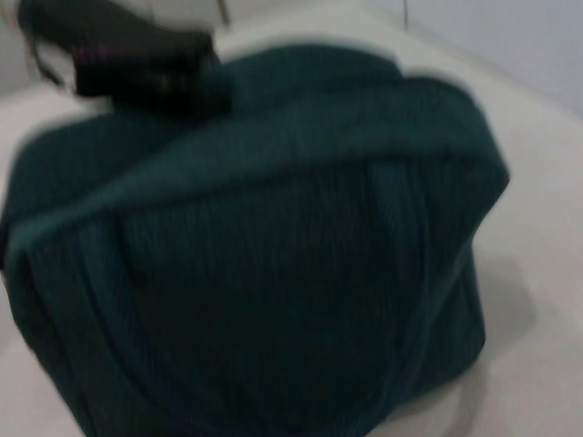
**Need depth of the point at 469,220 from the camera. Measure in cm. Don't use digits.**
twenty-five centimetres

**Depth estimate for the point at 418,243, please. Measure in cm. Don't use digits.**
twenty-four centimetres

**how far is it the point at 418,243 to the point at 530,352
Measure in cm. Don't use digits.**
sixteen centimetres

**Where along the depth axis is the point at 241,33, counting from the camera (cm)? Don't use digits.**
eighty centimetres

**Camera-to-point at 530,352 range (cm)? Don't use digits.**
thirty-five centimetres

**Tell me which of the point at 503,118 and the point at 302,247 sits nearer to the lens.**
the point at 302,247

**camera to the point at 564,75 distance pls
Measure in cm. Don't use digits.**
fifty-two centimetres

**Give me the direct distance from the point at 503,118 to the point at 302,247. Measure in cm. Don't use digits.**
thirty-nine centimetres

